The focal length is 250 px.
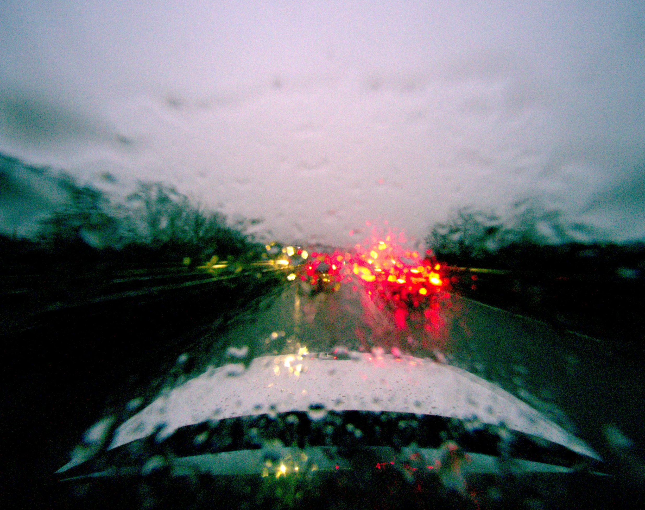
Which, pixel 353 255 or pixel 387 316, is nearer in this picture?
pixel 387 316

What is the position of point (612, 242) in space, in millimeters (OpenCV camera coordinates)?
(10257, -422, 8648)

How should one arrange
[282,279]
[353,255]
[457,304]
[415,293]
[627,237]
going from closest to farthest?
[457,304], [415,293], [627,237], [282,279], [353,255]

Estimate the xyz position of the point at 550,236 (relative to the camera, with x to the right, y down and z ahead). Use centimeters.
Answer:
(1429, -116, 1541)

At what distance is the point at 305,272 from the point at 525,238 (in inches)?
621

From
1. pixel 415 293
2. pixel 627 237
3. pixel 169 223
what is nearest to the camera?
pixel 415 293

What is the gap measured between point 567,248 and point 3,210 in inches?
2136

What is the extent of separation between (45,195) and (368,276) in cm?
4093

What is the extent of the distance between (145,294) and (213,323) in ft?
5.39

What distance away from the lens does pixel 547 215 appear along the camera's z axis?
1581cm

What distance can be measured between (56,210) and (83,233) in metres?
3.92

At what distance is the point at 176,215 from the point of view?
142 feet

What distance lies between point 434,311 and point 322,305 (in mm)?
5216

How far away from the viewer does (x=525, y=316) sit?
6.42m

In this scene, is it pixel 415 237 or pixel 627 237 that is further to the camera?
pixel 627 237

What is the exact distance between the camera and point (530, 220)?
16503 mm

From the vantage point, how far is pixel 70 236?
34.7 metres

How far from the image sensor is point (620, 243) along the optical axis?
952 cm

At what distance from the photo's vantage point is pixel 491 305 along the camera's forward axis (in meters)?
7.78

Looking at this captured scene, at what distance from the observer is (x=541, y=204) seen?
52.3 ft

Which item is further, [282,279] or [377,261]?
[377,261]

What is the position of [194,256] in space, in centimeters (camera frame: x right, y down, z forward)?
(-1568, 22, 3130)

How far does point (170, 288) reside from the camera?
663 cm
